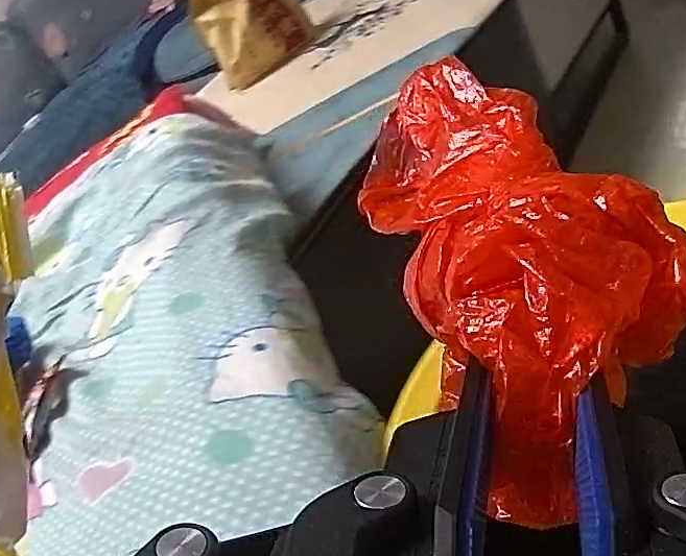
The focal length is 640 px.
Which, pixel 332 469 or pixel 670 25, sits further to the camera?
pixel 670 25

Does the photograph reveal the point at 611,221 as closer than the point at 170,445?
Yes

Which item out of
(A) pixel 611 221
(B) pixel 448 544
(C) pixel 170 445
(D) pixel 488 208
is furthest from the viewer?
(C) pixel 170 445

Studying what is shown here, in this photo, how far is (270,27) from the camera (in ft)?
3.65

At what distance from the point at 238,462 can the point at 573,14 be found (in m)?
1.17

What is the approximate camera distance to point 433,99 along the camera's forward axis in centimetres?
19.0

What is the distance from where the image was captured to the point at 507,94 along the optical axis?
180mm

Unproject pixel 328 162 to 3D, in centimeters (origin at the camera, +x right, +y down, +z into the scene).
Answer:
(-1.9, -13.5, 75.6)

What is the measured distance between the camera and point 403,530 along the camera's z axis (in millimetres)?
78

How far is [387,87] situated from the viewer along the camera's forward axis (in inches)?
32.92

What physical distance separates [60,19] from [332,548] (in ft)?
10.37

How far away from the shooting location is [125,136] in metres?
0.75

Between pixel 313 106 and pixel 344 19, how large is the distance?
1.246ft

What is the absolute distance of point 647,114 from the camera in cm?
118.8

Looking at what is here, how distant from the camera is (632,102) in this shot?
1.24 m

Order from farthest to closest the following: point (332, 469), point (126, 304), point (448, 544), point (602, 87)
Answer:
point (602, 87) > point (126, 304) > point (332, 469) > point (448, 544)

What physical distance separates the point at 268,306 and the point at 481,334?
0.26 meters

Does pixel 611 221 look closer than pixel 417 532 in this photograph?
No

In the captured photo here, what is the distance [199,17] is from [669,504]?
120.2 centimetres

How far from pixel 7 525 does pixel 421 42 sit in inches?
34.61

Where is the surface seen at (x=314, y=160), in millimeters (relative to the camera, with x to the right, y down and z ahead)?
(-37, -142, 779)

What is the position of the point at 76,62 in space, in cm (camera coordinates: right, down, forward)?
(-129.3, -93.6, 270.7)

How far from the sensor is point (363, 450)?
0.28m
